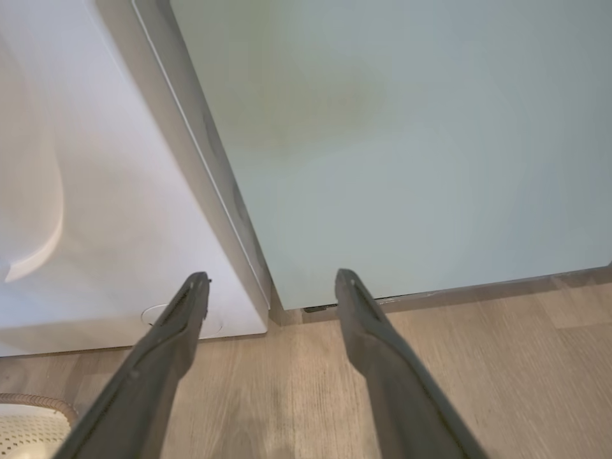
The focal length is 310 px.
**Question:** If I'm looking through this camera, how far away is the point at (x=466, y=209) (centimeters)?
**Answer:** Approximately 30.9cm.

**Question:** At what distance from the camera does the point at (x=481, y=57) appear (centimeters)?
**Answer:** I'd estimate 20.5cm.

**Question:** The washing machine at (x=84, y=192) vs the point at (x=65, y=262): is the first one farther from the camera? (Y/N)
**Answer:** N

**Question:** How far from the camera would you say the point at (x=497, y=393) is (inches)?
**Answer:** The depth is 16.2in.

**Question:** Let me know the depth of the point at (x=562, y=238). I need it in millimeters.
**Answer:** Looks like 363mm.

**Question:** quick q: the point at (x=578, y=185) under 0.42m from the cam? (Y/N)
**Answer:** Y

